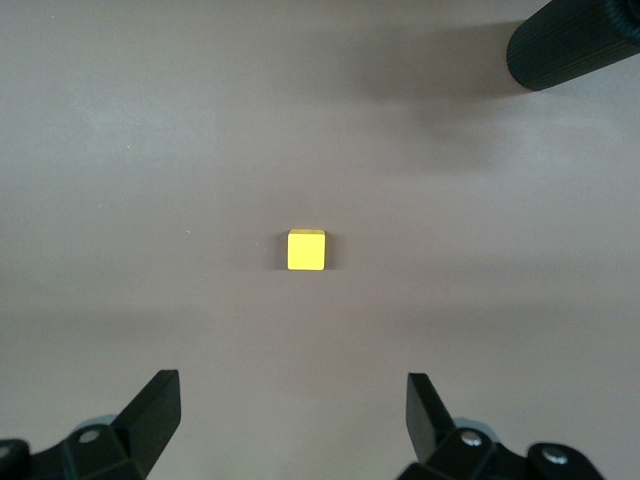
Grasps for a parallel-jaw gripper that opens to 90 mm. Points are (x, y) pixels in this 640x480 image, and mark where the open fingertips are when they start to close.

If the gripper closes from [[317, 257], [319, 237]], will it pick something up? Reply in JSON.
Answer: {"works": false, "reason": "too_narrow"}

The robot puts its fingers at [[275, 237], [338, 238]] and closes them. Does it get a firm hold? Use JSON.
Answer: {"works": true}

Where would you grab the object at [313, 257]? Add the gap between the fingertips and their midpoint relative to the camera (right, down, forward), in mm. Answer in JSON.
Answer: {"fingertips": [[282, 247], [331, 247]], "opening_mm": 69, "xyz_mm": [-22, 8, 549]}

